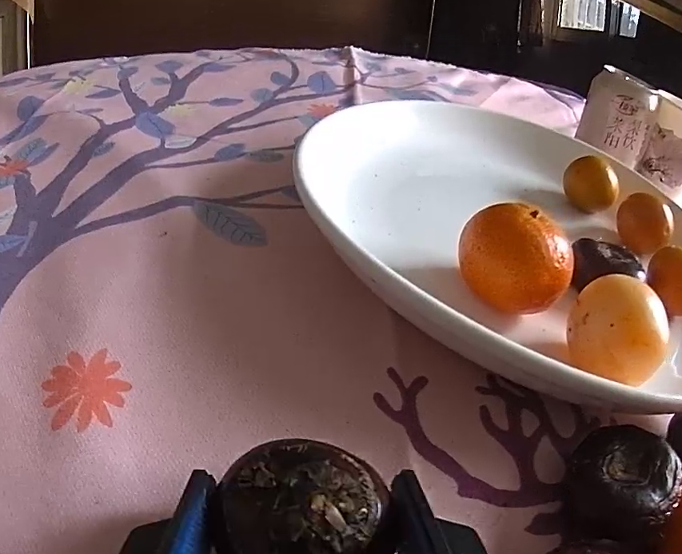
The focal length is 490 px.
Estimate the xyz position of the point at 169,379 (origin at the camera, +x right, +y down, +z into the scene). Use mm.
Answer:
(-57, 33, 153)

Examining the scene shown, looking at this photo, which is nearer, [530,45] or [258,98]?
[258,98]

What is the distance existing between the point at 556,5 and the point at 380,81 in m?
2.489

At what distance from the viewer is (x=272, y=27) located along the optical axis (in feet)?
3.225

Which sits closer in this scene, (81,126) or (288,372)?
(288,372)

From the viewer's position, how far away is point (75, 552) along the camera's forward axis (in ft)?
0.336

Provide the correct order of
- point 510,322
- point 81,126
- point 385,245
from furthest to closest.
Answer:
point 81,126
point 385,245
point 510,322

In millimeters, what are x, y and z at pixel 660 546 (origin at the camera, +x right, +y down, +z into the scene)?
(107, 80, 117)

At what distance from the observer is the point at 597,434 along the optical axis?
0.140m

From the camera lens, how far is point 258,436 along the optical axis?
142 mm

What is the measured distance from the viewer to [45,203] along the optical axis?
229 mm

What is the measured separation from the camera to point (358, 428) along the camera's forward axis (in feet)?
0.489

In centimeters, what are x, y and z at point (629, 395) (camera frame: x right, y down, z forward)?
(8.9, 3.2, 12.9)

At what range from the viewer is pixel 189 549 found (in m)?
0.084

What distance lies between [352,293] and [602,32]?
2.470 metres

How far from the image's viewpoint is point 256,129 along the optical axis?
32.9 cm

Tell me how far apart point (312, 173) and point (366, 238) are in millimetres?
37

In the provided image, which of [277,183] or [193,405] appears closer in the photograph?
[193,405]

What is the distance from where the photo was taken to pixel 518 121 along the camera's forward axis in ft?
1.075

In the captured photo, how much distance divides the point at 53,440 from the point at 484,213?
172 millimetres

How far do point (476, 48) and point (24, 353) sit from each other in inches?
44.00

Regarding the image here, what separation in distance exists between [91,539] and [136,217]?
0.156 metres

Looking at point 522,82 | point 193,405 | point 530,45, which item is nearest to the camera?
point 193,405
